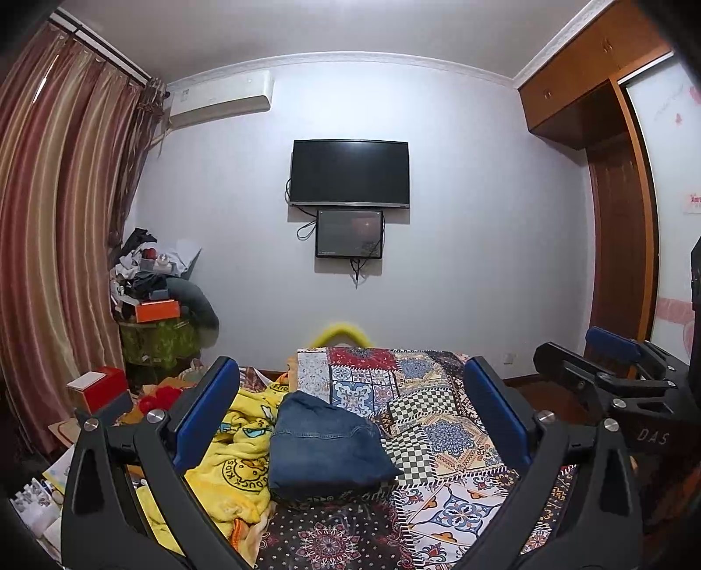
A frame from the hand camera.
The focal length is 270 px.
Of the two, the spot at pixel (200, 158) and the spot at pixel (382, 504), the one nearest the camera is the spot at pixel (382, 504).
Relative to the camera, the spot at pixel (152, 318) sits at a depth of 1.08m.
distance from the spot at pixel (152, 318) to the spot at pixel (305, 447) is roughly 1.14m
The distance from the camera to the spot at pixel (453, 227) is 1.56m.
